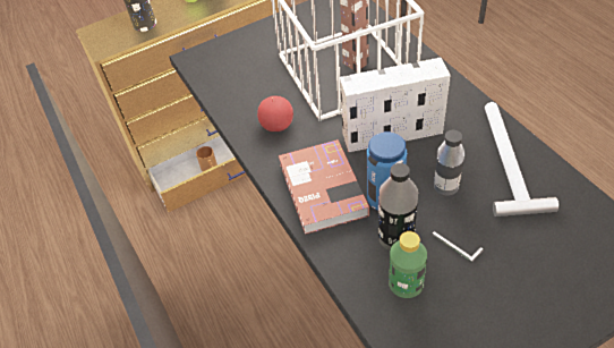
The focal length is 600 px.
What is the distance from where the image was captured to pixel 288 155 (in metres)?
1.226

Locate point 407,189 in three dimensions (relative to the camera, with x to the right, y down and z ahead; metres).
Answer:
(0.162, 0.026, 0.981)

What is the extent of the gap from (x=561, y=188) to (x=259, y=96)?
66.9 centimetres

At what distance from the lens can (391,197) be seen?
38.91 inches

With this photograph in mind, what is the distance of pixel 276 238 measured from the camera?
88.51 inches

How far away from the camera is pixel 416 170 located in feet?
3.969

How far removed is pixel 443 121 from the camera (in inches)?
48.94

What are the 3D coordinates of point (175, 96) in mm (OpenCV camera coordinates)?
(-478, -279, 2187)

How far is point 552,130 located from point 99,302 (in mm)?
1887

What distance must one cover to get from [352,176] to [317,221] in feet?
0.413

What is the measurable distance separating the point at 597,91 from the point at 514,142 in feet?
5.355

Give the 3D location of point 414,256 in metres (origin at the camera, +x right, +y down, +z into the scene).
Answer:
(0.168, 0.130, 0.951)

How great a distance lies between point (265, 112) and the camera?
4.156 feet

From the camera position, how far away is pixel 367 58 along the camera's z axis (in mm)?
1423

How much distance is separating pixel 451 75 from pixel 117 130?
69.73 inches

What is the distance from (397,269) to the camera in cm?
97.1

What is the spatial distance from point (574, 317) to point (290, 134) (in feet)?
2.145

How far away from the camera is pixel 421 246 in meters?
0.969
